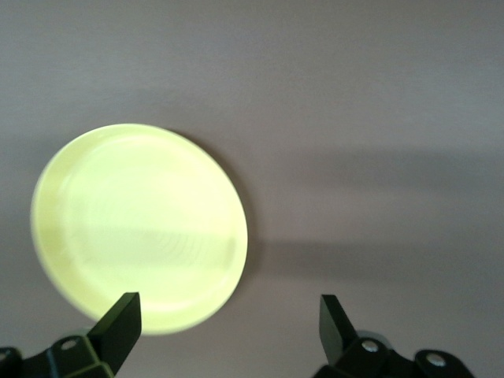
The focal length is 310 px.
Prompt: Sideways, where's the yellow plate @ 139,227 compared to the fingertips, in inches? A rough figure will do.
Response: 3 inches left

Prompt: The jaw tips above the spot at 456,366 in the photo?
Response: yes

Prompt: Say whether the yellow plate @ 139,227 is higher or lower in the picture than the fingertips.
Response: higher

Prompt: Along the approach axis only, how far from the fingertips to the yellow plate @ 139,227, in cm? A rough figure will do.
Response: 11 centimeters

